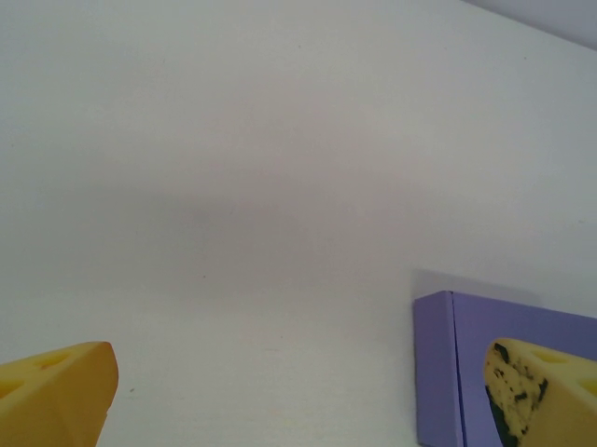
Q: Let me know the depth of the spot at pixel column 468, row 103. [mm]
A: 406
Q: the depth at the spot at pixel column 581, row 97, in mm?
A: 483
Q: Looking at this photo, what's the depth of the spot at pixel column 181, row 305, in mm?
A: 239
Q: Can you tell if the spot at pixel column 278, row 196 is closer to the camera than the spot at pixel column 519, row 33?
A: yes
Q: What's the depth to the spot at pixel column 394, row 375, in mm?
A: 265
